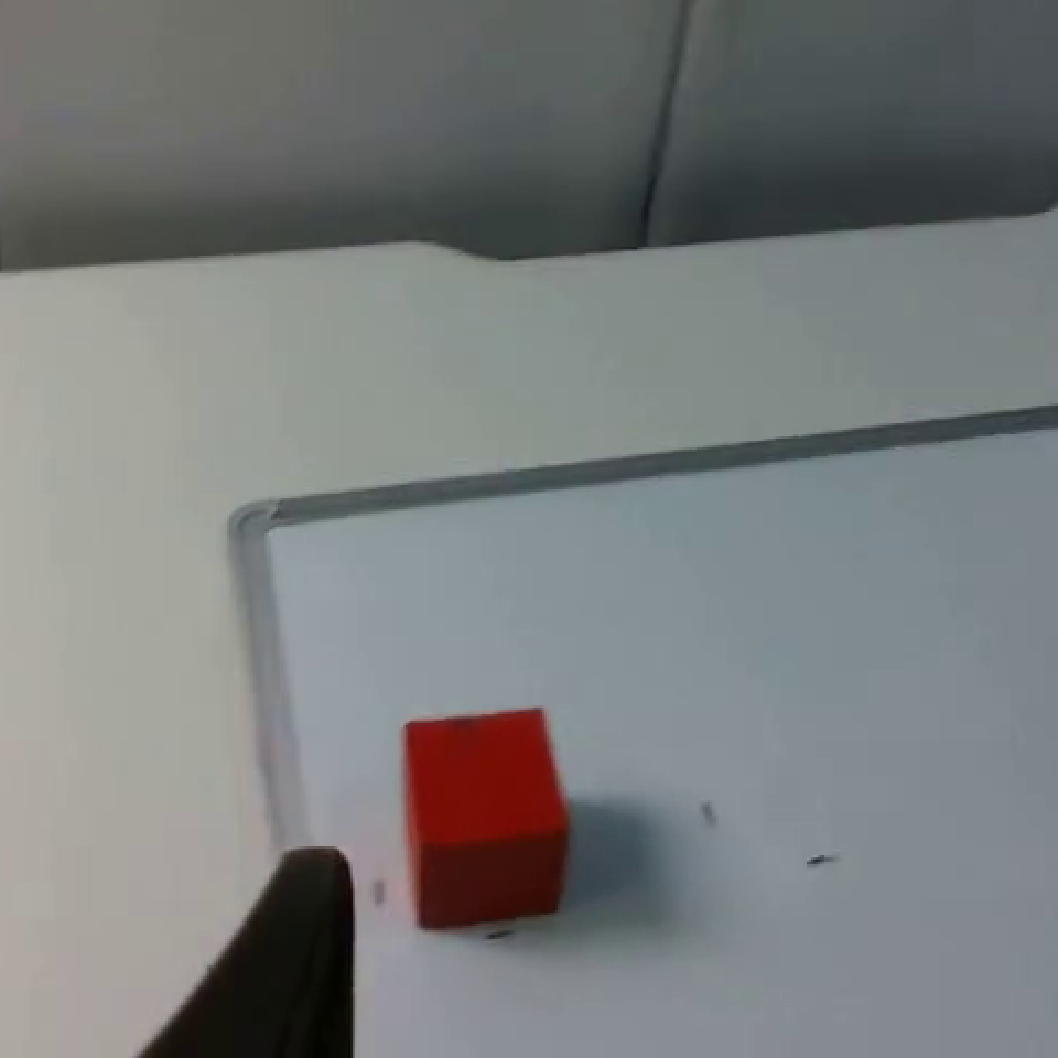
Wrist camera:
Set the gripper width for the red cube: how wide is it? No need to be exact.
5 cm
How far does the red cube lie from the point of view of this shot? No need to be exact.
43 cm
